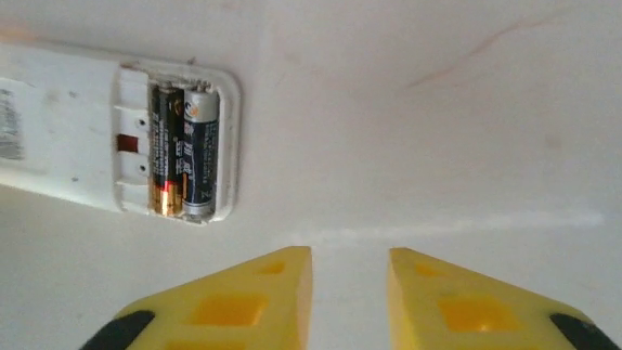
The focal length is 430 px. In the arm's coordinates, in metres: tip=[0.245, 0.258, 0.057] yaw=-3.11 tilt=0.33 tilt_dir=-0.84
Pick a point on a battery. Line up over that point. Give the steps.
Battery: pixel (201, 115)
Spot straight below the gripper: (379, 191)
Offset right in the image ≈ -0.055 m
Offset up in the image ≈ 0.025 m
Image right, in the arm's axes = (cos(yaw), sin(yaw)) = (cos(-3.11), sin(-3.11)) = (-1.000, -0.032)
Image up, in the arm's axes = (-sin(yaw), cos(yaw)) = (0.032, -1.000)
Move = offset right · image right + offset up · image up = -0.055 · (-1.000, -0.032) + 0.025 · (0.032, -1.000) = (0.056, -0.023) m
Target = tip + move = (0.245, 0.258) + (0.056, -0.023) = (0.301, 0.235) m
Distance to move = √(0.056² + (-0.023)²) = 0.061 m
Lined up to begin with (within 0.02 m)? 0.061 ≥ 0.02, so no
